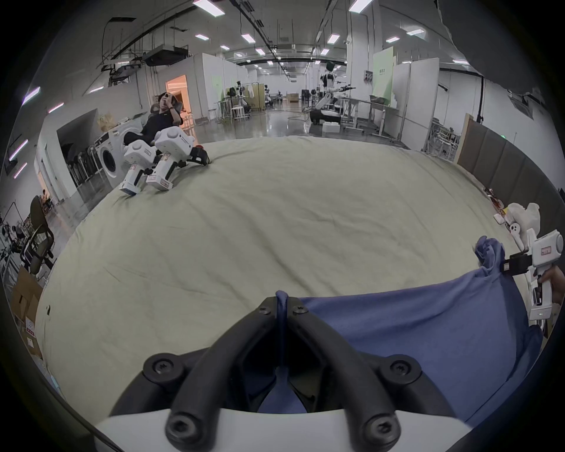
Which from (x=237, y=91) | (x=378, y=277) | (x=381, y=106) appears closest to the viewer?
(x=378, y=277)

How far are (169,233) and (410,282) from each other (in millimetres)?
428

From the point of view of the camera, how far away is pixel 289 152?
22.07 inches

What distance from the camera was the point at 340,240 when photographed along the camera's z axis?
25.8 cm

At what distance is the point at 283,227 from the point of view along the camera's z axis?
0.283 m

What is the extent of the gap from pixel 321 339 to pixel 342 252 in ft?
0.630

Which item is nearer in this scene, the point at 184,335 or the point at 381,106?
the point at 184,335

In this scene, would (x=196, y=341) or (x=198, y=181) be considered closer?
(x=196, y=341)

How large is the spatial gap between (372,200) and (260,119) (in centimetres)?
477.6

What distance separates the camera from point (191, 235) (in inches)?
10.85

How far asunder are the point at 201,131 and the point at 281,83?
11.803 ft

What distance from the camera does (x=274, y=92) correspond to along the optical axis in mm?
5005

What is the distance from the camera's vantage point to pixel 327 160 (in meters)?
0.503

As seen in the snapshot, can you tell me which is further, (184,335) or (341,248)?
(341,248)

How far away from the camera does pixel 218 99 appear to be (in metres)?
4.789

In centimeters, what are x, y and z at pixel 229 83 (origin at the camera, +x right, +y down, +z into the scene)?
(-199.9, -540.8, 455.5)

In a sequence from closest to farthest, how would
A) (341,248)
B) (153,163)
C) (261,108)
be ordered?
(341,248)
(153,163)
(261,108)

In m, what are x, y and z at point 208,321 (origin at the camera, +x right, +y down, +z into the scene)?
(-0.089, 0.115, 0.168)

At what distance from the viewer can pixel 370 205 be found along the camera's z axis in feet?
1.067

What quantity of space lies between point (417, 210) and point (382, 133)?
13.067ft

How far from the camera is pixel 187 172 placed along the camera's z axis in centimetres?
49.4

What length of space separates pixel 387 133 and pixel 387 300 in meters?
4.333

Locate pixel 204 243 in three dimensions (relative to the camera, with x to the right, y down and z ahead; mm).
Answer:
(-132, 28, 261)
